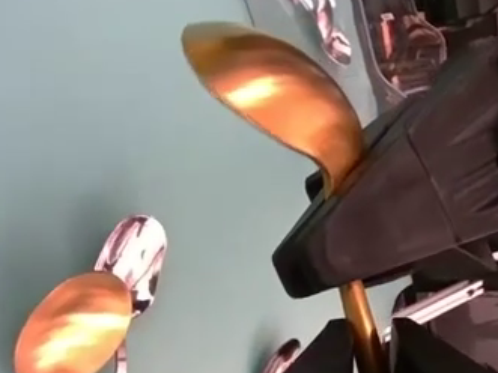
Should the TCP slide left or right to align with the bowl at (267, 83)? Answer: left
